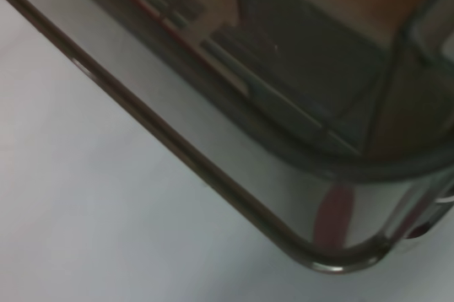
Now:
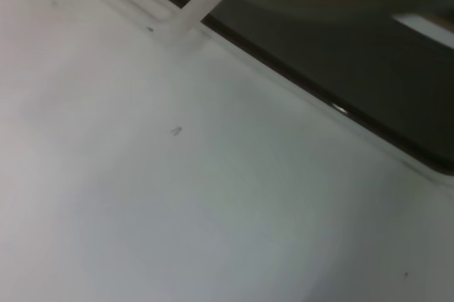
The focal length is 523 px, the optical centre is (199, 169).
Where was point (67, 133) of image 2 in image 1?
[120, 177]
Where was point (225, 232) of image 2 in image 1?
[237, 262]
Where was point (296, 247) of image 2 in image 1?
[288, 277]
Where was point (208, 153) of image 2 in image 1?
[227, 202]
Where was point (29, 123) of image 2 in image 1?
[91, 167]
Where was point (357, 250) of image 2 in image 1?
[330, 282]
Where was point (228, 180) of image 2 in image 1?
[241, 224]
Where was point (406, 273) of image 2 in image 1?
[363, 301]
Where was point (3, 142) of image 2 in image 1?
[71, 180]
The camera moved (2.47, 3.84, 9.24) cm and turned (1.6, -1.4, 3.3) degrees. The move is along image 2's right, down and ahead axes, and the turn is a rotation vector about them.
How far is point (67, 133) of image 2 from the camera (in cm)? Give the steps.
In image 1: (120, 177)
Lens distortion: small
Corrected for the turn = (120, 177) rotated by (-1.6, 1.4, -3.3) degrees = (134, 196)
Parallax in x = 134 - 67 = 67 px
Pixels from centre = 134 - 199 = -65 px
Depth = (focal length * move right - pixels from centre * move ahead) / parallax = (523 * 2.47 - (-65) * 9.24) / 67 = (1291.81 - (-600.6)) / 67 = 1892.41 / 67 = 28.2 cm
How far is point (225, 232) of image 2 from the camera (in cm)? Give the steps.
In image 1: (237, 262)
Lens distortion: small
Corrected for the turn = (237, 262) rotated by (-1.6, 1.4, -3.3) degrees = (256, 275)
Parallax in y = 275 - 232 = 43 px
Pixels from centre = 275 - 169 = 106 px
Depth = (focal length * move down - pixels from centre * move ahead) / parallax = (523 * 3.84 - 106 * 9.24) / 43 = (2008.32 - 979.44) / 43 = 1028.88 / 43 = 23.9 cm
